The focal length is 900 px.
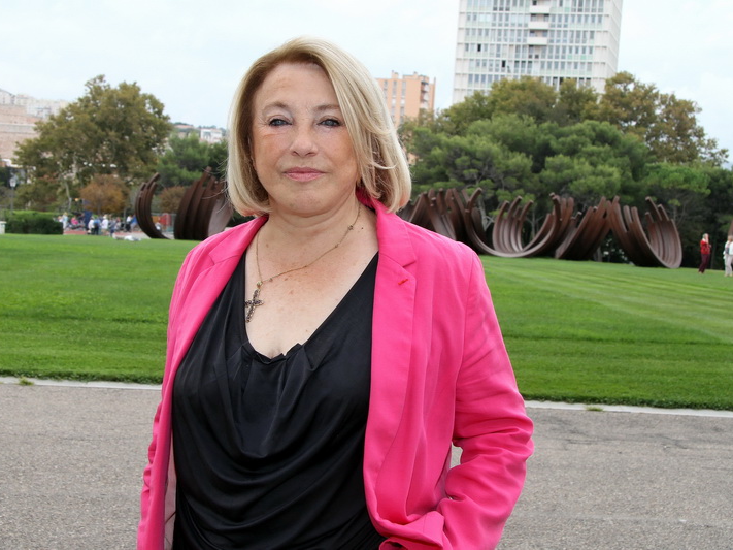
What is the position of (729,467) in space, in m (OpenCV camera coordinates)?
(2.04, 1.08, 5.08)

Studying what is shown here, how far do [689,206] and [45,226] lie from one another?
3266 cm

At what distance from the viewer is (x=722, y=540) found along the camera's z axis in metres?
3.99

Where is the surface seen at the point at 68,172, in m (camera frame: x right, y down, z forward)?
(-20.29, -6.95, 61.40)

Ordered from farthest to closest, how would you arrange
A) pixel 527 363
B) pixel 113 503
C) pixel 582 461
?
pixel 527 363
pixel 582 461
pixel 113 503

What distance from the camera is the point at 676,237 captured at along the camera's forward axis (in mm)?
30815

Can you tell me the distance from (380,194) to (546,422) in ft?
14.0

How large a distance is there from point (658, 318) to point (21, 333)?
774 centimetres

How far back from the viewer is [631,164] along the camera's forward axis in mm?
50088

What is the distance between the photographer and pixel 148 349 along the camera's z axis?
27.1ft

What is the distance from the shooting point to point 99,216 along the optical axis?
53.6 meters

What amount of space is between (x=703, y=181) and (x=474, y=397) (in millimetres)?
48533

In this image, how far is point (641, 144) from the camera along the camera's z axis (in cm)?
5087

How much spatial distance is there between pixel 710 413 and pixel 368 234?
17.1 ft

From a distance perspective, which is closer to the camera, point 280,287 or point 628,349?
point 280,287

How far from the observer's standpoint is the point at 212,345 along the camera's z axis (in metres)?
1.91

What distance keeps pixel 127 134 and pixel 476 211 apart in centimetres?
3534

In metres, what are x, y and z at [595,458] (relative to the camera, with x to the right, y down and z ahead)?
(1.30, 1.05, 5.14)

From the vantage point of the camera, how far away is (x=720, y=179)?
48.8m

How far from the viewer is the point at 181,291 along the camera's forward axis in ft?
6.90

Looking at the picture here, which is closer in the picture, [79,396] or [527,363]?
[79,396]

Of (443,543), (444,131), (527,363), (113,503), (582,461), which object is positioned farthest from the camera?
(444,131)

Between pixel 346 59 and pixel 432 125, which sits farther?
pixel 432 125
